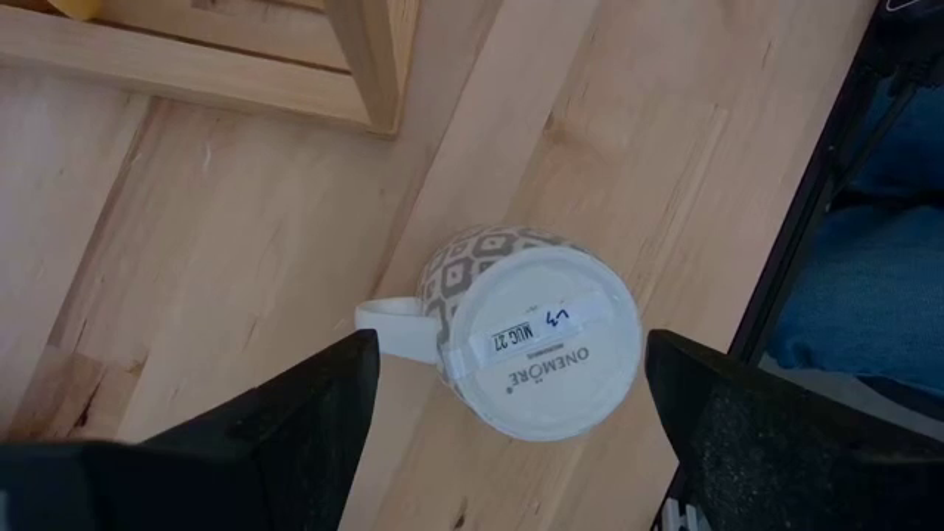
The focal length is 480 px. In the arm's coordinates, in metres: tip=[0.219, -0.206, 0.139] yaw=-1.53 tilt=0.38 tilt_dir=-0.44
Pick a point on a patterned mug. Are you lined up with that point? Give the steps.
Patterned mug: pixel (539, 347)
Spot straight below the gripper: (483, 329)
Error right in the image: about 0.019 m
Error up in the image: about -0.007 m
Image right, in the arm's axes = (cos(yaw), sin(yaw)) = (cos(-1.53), sin(-1.53)) = (0.041, -0.999)
Image up, in the arm's axes = (-sin(yaw), cos(yaw)) = (0.999, 0.041)
Move = error right * image right + error up * image up = 0.019 * (0.041, -0.999) + (-0.007) * (0.999, 0.041) = (-0.006, -0.019) m
Target = tip + move = (0.219, -0.206) + (-0.006, -0.019) = (0.213, -0.225) m
Length of the move = sqrt((-0.006)^2 + (-0.019)^2) = 0.01992 m
Lined up (within 0.02 m)? 0.01992 < 0.02, so yes
